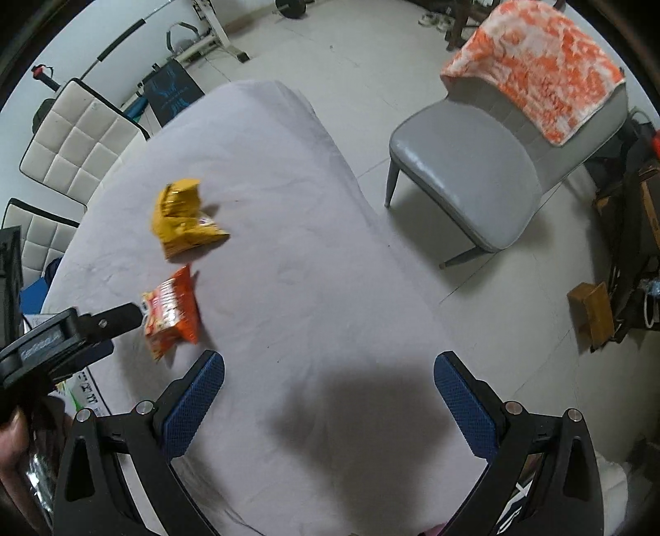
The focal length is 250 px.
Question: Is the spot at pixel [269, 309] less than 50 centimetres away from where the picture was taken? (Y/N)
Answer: Y

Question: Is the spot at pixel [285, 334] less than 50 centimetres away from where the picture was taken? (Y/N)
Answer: Y

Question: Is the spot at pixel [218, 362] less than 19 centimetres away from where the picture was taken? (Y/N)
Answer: Y

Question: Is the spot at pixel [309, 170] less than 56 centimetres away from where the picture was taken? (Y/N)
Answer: Y

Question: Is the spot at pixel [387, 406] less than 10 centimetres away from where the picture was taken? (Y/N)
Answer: N

